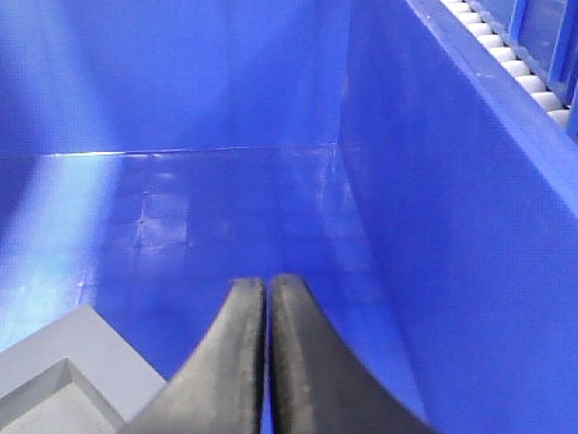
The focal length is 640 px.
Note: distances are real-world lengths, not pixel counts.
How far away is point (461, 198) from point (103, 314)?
0.707ft

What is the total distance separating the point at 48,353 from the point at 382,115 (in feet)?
0.759

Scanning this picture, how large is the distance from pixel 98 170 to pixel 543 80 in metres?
0.427

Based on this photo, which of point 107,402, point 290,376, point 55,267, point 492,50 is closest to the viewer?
point 290,376

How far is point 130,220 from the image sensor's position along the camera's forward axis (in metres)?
0.444

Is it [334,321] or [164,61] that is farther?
[164,61]

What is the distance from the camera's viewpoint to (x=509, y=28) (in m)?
0.682

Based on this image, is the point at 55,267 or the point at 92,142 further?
the point at 92,142

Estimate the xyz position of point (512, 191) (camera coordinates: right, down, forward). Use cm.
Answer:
(7.6, -0.9, 22.2)

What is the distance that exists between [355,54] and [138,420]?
40.3 cm

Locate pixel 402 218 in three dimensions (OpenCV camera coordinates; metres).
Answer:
(0.061, 0.001, 0.352)

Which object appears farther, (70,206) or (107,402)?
(70,206)

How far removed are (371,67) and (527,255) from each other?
22.5 cm

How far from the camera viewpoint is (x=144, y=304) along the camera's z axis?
1.242 feet

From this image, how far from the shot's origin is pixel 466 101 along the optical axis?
258 mm

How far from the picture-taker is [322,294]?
391mm

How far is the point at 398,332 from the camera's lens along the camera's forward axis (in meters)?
0.365

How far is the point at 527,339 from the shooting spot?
0.218m

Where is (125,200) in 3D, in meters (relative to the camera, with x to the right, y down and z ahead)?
(-0.119, -0.012, 0.463)

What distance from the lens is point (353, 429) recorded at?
7.3 cm

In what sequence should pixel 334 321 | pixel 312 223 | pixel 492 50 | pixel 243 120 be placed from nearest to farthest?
pixel 334 321 < pixel 312 223 < pixel 243 120 < pixel 492 50

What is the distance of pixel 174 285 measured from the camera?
0.392 meters

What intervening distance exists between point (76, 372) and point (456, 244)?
0.161 m
